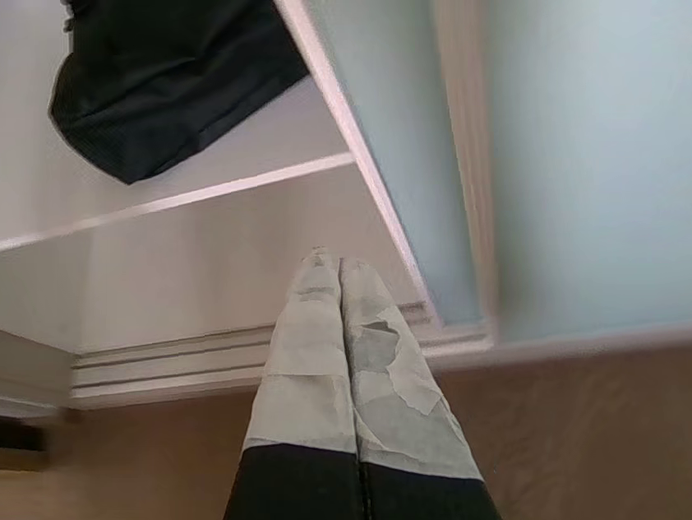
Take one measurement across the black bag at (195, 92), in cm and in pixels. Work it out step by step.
Physical size ≈ 21.4 cm
Endpoints: (53, 92), (283, 92)
Size in the image = 283 - 53 = 230 px
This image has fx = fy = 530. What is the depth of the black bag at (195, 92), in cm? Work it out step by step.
Distance from the camera = focal length × physical size / size in the image = 530 × 21.4 / 230 = 49.3 cm
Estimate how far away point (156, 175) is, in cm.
56.1
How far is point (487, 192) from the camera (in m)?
0.379
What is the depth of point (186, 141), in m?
0.505
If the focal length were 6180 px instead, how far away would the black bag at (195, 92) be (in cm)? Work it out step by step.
Distance from the camera = focal length × physical size / size in the image = 6180 × 21.4 / 230 = 575.0 cm
